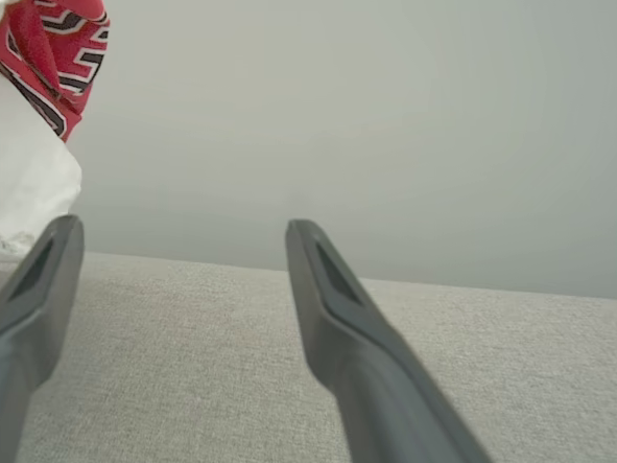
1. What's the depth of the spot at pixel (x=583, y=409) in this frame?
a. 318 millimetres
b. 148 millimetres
a
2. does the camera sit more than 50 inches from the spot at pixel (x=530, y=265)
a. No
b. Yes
a
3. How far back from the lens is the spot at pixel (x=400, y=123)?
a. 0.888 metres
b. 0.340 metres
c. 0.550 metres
c
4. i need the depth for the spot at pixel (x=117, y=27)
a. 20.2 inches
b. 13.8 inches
a
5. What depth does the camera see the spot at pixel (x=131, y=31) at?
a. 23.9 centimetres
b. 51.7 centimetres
b
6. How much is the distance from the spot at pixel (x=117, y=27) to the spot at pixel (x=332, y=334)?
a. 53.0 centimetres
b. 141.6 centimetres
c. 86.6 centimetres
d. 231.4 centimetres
a
